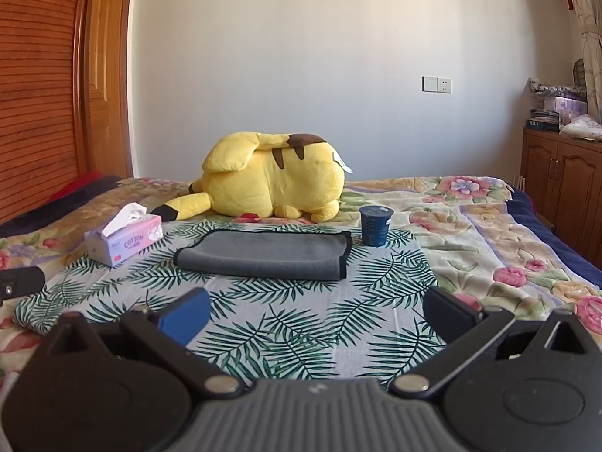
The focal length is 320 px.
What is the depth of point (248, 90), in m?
1.742
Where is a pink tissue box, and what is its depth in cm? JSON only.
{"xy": [111, 249], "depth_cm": 49.8}
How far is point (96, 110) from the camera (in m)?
1.485
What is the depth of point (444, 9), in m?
1.471
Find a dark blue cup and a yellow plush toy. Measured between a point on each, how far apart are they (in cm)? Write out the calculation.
Dark blue cup: pixel (376, 217), depth ≈ 60.1 cm
Yellow plush toy: pixel (289, 176), depth ≈ 81.2 cm
Offset in the image plane ≈ 20.8 cm
Depth offset = 81.2 - 60.1 = 21.1 cm
Total distance = sqrt(offset in the image plane^2 + depth offset^2) = sqrt(20.8^2 + 21.1^2) = 29.6 cm
